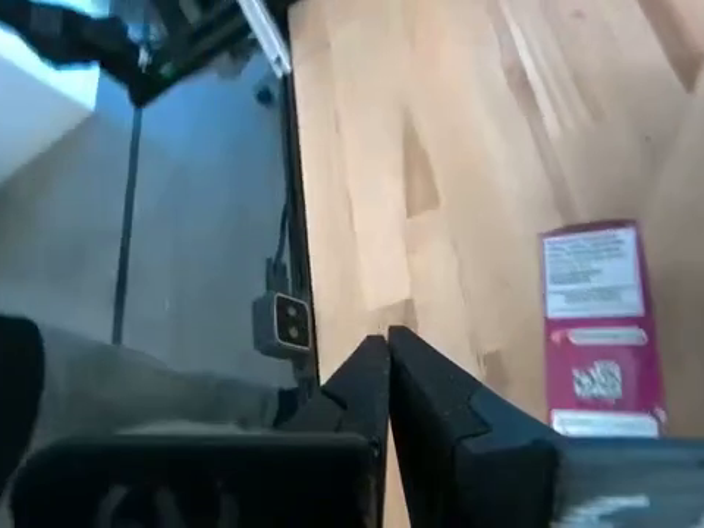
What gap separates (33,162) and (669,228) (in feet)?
12.141

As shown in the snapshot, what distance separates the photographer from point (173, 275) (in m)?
1.883

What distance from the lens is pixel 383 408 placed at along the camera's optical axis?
70 millimetres

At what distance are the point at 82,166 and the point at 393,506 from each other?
2924 mm

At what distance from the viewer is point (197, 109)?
2.222 meters

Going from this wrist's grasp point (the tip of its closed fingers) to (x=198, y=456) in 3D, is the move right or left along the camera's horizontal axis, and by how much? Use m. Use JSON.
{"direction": "left", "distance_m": 0.020}

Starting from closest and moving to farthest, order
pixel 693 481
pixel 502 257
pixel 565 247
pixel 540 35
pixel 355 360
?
pixel 693 481 → pixel 355 360 → pixel 565 247 → pixel 502 257 → pixel 540 35

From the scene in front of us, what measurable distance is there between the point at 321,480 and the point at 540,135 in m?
0.386

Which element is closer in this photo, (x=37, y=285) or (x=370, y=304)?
(x=370, y=304)

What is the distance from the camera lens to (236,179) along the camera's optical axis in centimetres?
187.5

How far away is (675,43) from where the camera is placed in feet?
1.117

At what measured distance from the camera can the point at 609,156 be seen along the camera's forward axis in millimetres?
339

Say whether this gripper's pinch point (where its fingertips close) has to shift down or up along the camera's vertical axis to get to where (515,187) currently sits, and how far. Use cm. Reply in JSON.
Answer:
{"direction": "up", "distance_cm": 7.8}

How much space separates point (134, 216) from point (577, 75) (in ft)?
7.178

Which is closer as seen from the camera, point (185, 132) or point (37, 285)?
point (185, 132)

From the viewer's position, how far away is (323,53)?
1.775 feet

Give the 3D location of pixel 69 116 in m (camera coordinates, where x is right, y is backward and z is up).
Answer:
(-1.769, -2.918, 0.924)

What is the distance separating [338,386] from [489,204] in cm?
32.8

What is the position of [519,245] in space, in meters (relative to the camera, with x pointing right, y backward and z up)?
(0.124, -0.352, 0.013)

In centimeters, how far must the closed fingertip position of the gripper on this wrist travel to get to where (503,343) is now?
25.0

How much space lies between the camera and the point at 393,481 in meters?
0.343

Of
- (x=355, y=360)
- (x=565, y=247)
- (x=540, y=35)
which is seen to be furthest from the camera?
(x=540, y=35)

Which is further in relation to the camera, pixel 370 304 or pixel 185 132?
pixel 185 132

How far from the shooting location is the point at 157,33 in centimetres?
68.7

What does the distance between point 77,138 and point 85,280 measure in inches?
44.99

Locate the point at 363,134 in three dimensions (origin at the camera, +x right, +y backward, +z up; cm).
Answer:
(1.1, -46.9, 12.8)

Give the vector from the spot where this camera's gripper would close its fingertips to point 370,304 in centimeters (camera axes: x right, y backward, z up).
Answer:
(0.7, -29.4, -1.5)
